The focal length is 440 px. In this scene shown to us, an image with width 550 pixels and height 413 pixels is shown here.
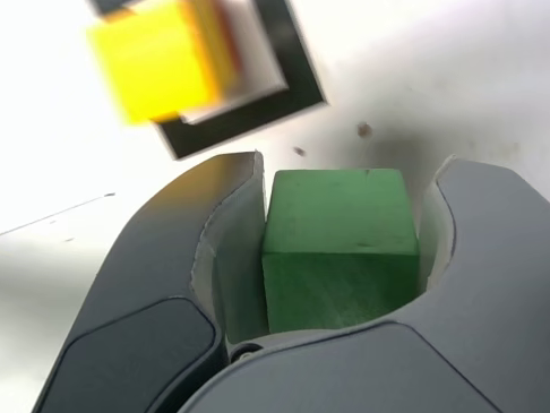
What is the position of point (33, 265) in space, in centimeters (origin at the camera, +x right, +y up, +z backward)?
(-17.7, -4.3, -31.8)

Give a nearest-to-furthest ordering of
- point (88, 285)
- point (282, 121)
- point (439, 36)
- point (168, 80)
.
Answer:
1. point (168, 80)
2. point (439, 36)
3. point (282, 121)
4. point (88, 285)

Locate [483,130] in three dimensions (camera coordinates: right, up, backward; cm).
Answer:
(11.6, 4.2, -24.7)

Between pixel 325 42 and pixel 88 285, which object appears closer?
pixel 325 42

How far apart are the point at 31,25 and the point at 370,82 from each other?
18.9 cm

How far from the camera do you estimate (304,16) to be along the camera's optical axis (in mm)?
225

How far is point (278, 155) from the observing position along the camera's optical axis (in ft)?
0.864

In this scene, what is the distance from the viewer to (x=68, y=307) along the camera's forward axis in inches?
13.20

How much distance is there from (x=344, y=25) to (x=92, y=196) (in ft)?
0.617

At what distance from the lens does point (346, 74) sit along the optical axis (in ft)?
0.780

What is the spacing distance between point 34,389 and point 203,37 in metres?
0.369

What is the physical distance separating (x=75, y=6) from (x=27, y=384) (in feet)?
1.068

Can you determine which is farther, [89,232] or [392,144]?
[89,232]

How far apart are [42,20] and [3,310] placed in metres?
0.230

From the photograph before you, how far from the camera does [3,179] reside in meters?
0.285

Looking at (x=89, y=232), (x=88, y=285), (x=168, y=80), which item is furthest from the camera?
(x=88, y=285)

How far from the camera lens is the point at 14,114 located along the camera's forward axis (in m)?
0.262

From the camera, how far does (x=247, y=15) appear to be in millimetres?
227

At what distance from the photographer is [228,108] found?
251mm

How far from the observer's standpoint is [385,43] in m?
0.229

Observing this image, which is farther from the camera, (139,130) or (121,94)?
(139,130)

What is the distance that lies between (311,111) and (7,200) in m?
0.213

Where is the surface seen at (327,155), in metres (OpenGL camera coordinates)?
(0.031, 0.030, -0.261)
